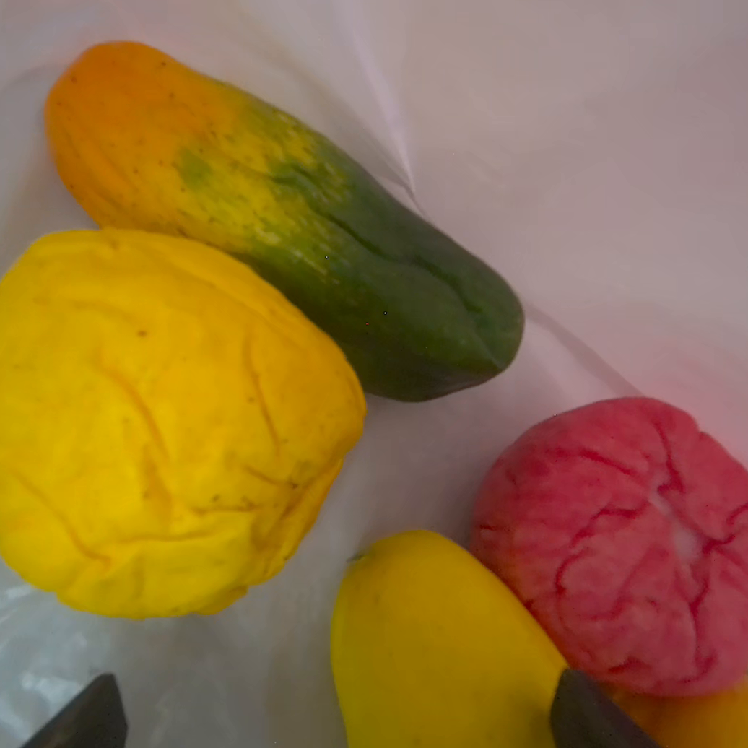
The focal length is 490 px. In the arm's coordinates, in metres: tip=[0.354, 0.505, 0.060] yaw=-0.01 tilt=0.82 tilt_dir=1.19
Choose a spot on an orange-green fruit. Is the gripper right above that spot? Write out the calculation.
Orange-green fruit: pixel (178, 157)
Spot straight below the gripper: (281, 670)
Gap right in the image ≈ -0.039 m
Gap up in the image ≈ 0.104 m
Image right, in the arm's axes = (cos(yaw), sin(yaw)) = (cos(-0.01), sin(-0.01)) = (1.000, -0.010)
Image up, in the arm's axes = (-sin(yaw), cos(yaw)) = (0.010, 1.000)
Move = gap right × image right + gap up × image up = -0.039 × (1.000, -0.010) + 0.104 × (0.010, 1.000) = (-0.038, 0.104) m
Target = tip + move = (0.354, 0.505) + (-0.038, 0.104) = (0.316, 0.609) m
Length of the move = √((-0.038)² + 0.104²) = 0.111 m
Lined up (within 0.02 m)? 0.111 ≥ 0.02, so no
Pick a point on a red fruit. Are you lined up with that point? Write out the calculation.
Red fruit: pixel (630, 536)
Spot straight below the gripper: (281, 670)
Gap right in the image ≈ 0.069 m
Gap up in the image ≈ 0.032 m
Image right, in the arm's axes = (cos(yaw), sin(yaw)) = (cos(-0.01), sin(-0.01)) = (1.000, -0.010)
Image up, in the arm's axes = (-sin(yaw), cos(yaw)) = (0.010, 1.000)
Move = gap right × image right + gap up × image up = 0.069 × (1.000, -0.010) + 0.032 × (0.010, 1.000) = (0.069, 0.031) m
Target = tip + move = (0.354, 0.505) + (0.069, 0.031) = (0.423, 0.536) m
Length of the move = √(0.069² + 0.031²) = 0.076 m
Lined up (within 0.02 m)? 0.076 ≥ 0.02, so no
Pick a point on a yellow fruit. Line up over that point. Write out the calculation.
Yellow fruit: pixel (159, 404)
Spot straight below the gripper: (281, 670)
Gap right in the image ≈ -0.038 m
Gap up in the image ≈ 0.045 m
Image right, in the arm's axes = (cos(yaw), sin(yaw)) = (cos(-0.01), sin(-0.01)) = (1.000, -0.010)
Image up, in the arm's axes = (-sin(yaw), cos(yaw)) = (0.010, 1.000)
Move = gap right × image right + gap up × image up = -0.038 × (1.000, -0.010) + 0.045 × (0.010, 1.000) = (-0.038, 0.045) m
Target = tip + move = (0.354, 0.505) + (-0.038, 0.045) = (0.316, 0.550) m
Length of the move = √((-0.038)² + 0.045²) = 0.059 m
Already lined up (within 0.02 m)? 0.059 ≥ 0.02, so no
